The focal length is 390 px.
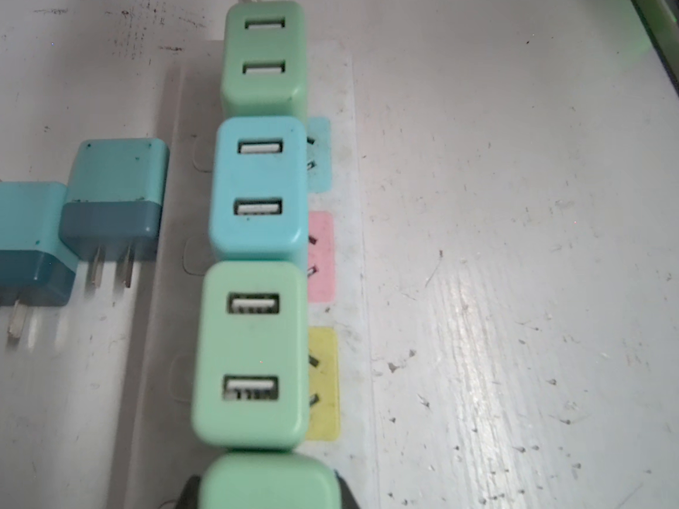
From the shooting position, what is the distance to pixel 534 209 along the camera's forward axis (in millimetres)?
202

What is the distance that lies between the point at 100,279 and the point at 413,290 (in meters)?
0.14

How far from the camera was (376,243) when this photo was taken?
0.18 m

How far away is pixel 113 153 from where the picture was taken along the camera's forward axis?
0.15m

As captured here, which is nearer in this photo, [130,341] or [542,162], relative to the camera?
[130,341]

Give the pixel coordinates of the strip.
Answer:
(173, 316)

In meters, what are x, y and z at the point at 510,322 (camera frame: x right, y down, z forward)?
(0.068, 0.027, 0.180)

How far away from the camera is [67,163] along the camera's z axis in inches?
7.05

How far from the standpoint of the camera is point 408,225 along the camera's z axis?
0.19 m

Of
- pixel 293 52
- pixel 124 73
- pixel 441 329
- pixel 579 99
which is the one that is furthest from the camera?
pixel 579 99

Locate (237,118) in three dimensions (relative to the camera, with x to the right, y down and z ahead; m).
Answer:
(-0.028, -0.034, 0.104)

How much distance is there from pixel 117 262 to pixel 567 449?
0.637 feet

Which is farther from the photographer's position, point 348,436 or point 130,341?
point 130,341

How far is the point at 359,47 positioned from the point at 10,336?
22.1 centimetres

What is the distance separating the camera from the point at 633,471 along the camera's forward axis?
0.16m

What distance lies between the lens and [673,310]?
19.2cm

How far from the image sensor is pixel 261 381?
0.250ft

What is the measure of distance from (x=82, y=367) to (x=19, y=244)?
5.3 centimetres
